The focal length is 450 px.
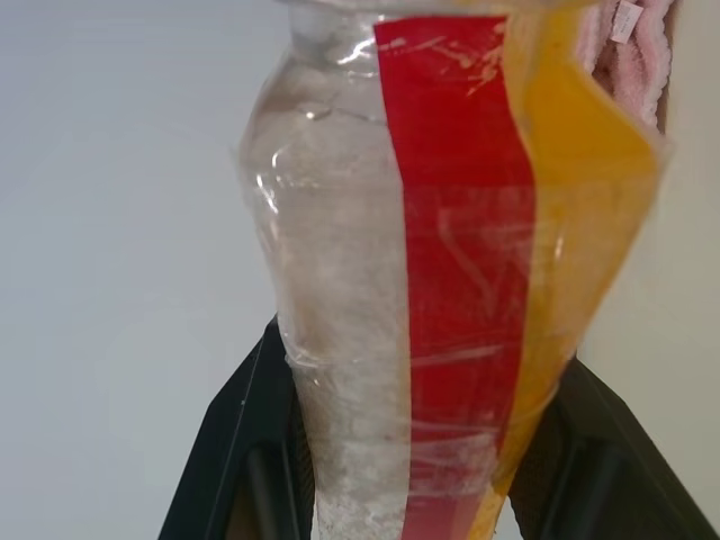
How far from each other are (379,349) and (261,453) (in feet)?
0.071

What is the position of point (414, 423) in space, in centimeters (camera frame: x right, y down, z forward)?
(0.8, 2.2, 6.5)

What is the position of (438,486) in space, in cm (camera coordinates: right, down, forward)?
(1.2, 3.4, 7.0)

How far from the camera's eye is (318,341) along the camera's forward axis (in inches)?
2.57

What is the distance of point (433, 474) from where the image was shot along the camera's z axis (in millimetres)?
69

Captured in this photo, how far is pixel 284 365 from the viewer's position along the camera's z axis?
0.232ft

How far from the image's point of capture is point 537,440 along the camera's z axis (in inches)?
2.67

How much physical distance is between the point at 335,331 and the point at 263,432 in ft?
0.056

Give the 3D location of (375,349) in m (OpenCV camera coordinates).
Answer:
(0.002, 0.011, 0.063)

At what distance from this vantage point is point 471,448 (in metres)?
0.067

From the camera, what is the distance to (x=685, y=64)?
284 millimetres

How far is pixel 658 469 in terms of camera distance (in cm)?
6.3

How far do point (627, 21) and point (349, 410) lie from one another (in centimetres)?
37.2

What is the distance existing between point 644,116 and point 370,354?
0.337 metres

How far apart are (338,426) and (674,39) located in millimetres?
360

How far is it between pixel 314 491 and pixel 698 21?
13.93 inches

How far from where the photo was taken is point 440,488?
0.070 m

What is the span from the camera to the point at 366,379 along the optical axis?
64 millimetres
